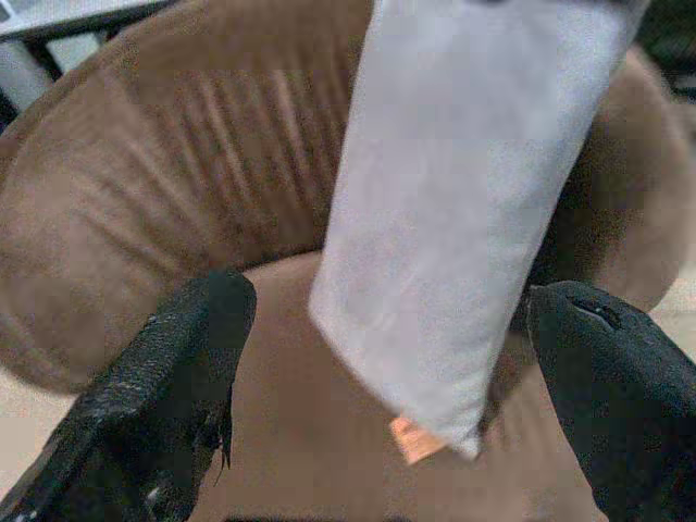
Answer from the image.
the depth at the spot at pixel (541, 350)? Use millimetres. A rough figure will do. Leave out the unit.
97
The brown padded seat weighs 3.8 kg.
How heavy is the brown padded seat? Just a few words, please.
3.8 kg
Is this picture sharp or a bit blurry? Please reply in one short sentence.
The picture is rather blurry and grainy.
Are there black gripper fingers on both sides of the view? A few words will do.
Yes, on both sides.
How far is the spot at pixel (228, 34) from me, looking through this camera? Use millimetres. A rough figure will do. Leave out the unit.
586
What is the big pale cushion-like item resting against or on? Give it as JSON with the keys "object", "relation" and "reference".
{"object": "pale grey cushion-like item", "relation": "on", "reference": "brown padded seat"}
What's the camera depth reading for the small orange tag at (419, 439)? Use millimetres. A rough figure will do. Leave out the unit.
473
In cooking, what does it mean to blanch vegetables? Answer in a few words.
Boil briefly, then chill in ice water
